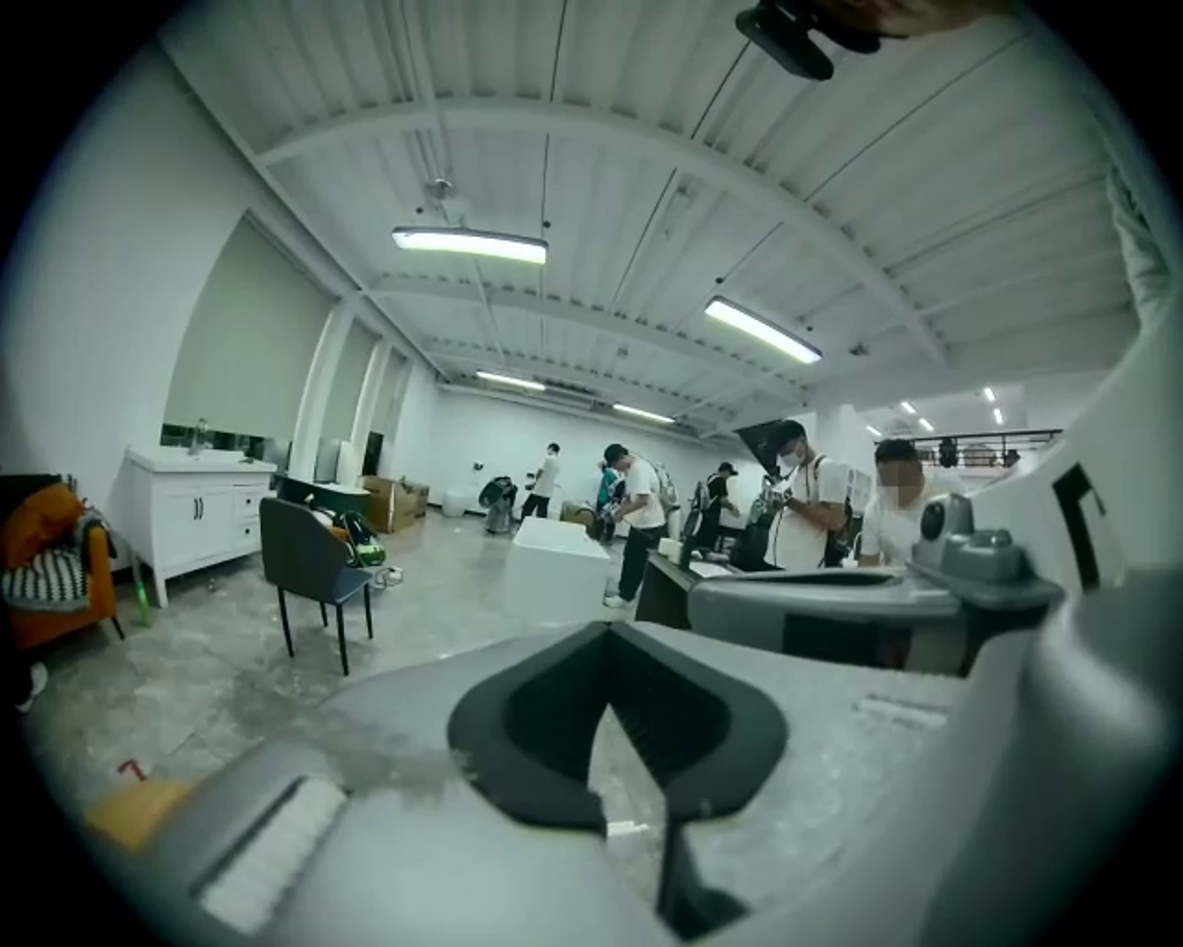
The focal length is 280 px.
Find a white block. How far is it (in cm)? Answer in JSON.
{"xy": [553, 566], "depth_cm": 195.8}
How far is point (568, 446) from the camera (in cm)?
515.4
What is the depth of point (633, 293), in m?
2.301
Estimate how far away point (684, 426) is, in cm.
515.1
